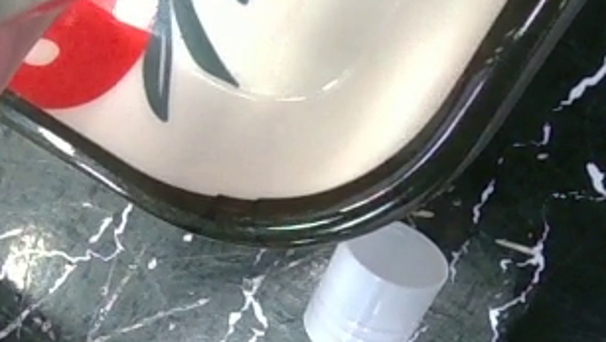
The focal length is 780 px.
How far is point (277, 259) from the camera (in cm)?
15.5
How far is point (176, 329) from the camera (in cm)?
17.2
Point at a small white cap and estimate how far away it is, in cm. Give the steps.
Position in the image: (374, 297)
Edge pixels: (329, 267), (420, 322)
Size in the image = sqrt((420 - 329)^2 + (322 - 267)^2) = 106 px
Real size: about 1.9 cm
Distance = focal length * real size / size in the image = 780 * 1.9 / 106 = 14.0 cm
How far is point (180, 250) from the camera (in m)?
0.161
